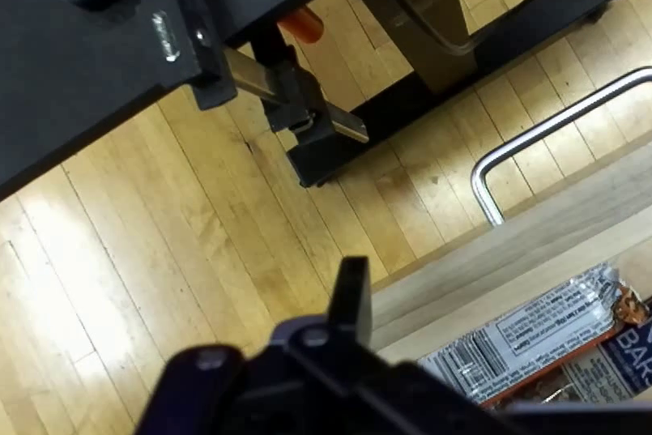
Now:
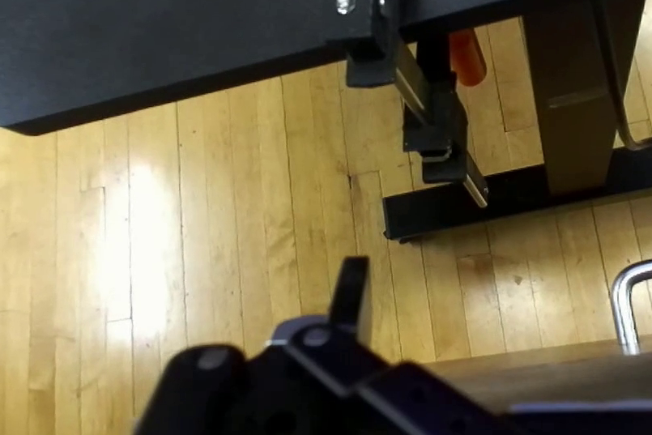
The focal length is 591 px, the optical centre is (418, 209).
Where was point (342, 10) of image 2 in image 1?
[170, 58]
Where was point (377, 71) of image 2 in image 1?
[220, 91]
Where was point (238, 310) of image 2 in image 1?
[194, 304]
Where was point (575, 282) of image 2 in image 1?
hidden
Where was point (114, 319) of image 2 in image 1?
[79, 357]
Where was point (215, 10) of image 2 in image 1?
[59, 75]
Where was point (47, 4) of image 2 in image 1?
out of view
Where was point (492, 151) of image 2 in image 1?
[370, 71]
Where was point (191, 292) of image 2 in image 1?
[142, 305]
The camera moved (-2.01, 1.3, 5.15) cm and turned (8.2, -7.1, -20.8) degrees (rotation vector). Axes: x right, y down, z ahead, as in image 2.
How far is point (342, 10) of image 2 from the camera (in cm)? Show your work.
In image 1: (170, 58)
Lens distortion: small
With the camera's turn undone = (170, 58) rotated by (-8.2, 7.1, 20.8) degrees = (307, 88)
Disparity in y = 88 - 10 = 78 px
Pixels from centre = 88 - 209 = -121 px
Depth = (focal length × move down - pixels from centre × move ahead) / disparity = (591 × 1.3 - (-121) × 5.15) / 78 = (768.3 - (-623.15)) / 78 = 1391.45 / 78 = 17.8 cm
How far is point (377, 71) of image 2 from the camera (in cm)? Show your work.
In image 1: (220, 91)
Lens distortion: small
With the camera's turn undone = (220, 91) rotated by (-8.2, 7.1, 20.8) degrees = (338, 131)
Disparity in y = 131 - 71 = 60 px
Pixels from centre = 131 - 209 = -78 px
Depth = (focal length × move down - pixels from centre × move ahead) / disparity = (591 × 1.3 - (-78) × 5.15) / 60 = (768.3 - (-401.7)) / 60 = 1170 / 60 = 19.5 cm
